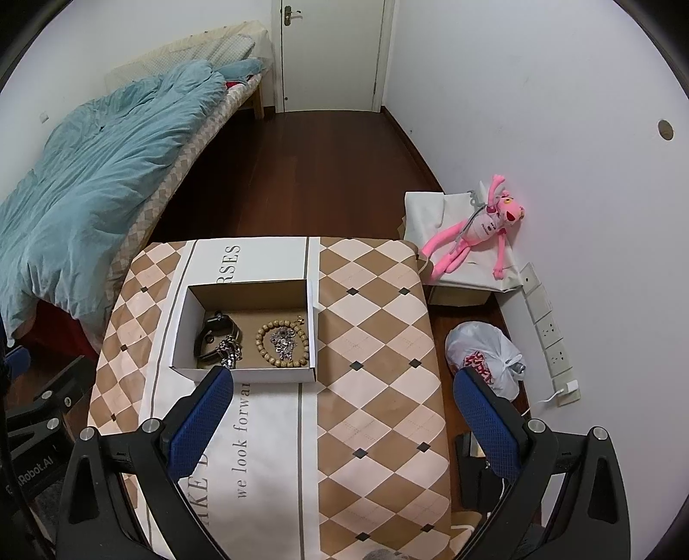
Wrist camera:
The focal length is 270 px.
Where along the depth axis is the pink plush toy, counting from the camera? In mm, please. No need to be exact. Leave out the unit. 769
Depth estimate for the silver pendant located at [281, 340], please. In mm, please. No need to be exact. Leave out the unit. 365
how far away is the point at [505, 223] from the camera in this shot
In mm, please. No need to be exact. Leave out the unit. 676
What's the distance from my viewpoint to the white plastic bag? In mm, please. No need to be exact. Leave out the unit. 646
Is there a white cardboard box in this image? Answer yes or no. Yes.
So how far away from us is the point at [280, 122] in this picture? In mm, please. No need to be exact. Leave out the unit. 1784
